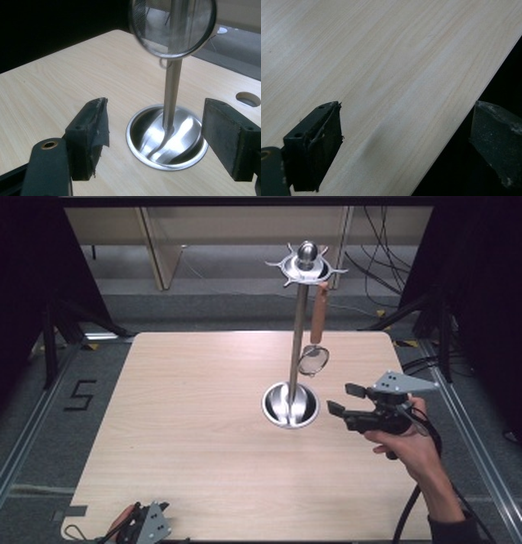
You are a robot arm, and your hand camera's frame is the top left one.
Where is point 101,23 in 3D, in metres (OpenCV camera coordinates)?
(-0.137, -0.356, 0.849)

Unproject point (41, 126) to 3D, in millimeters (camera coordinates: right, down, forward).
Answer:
(-174, 55, 354)

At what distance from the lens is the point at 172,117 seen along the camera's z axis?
283 mm

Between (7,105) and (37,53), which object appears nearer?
(7,105)

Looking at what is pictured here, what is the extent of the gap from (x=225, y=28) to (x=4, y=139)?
2.81 meters

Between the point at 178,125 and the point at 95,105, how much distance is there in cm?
25.9

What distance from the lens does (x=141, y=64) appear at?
49.4 cm

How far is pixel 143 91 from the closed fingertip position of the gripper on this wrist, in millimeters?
297

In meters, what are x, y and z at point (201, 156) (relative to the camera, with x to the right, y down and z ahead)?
(0.112, 0.092, 0.275)

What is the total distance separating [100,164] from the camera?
284 mm

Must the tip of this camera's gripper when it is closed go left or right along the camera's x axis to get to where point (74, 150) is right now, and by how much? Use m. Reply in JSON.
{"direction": "left", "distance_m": 0.036}

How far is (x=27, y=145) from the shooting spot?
0.32 meters

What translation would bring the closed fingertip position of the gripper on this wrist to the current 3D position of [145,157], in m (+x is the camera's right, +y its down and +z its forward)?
(0.010, 0.089, 0.169)

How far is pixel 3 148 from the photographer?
0.32 m

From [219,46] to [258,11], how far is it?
2.518 ft

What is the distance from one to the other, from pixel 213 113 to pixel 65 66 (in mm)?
488

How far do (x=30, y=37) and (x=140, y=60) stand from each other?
530 millimetres

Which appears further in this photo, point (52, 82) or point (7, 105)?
point (52, 82)

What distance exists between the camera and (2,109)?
1.302ft

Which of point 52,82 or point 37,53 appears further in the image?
point 37,53

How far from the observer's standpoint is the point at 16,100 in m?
0.42

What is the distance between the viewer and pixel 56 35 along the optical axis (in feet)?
2.62

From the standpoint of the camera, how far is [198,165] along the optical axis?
0.27 metres

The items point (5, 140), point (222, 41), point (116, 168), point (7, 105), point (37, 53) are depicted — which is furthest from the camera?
point (222, 41)

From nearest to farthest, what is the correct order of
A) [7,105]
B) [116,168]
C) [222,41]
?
[116,168] < [7,105] < [222,41]

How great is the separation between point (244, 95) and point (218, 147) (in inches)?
14.50

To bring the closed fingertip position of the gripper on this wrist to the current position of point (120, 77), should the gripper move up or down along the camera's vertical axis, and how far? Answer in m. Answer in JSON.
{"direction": "up", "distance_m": 0.060}
